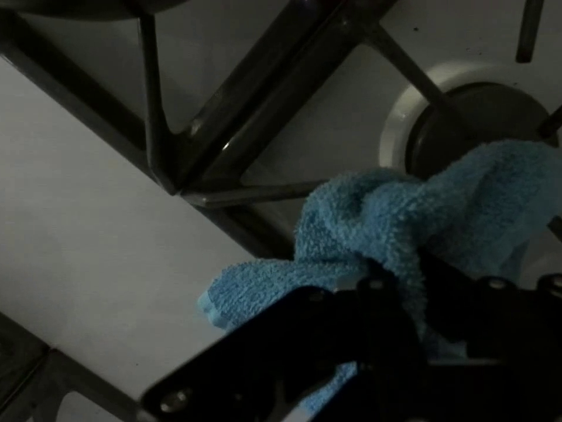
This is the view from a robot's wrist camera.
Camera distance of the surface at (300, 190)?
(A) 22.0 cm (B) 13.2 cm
A
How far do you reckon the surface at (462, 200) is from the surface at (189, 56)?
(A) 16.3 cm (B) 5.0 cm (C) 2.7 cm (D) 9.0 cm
A
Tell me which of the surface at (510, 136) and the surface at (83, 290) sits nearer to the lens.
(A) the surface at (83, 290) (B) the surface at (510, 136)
B
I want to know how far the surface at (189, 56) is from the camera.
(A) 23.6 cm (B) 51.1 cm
A
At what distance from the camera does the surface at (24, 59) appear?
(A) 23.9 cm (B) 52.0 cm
A
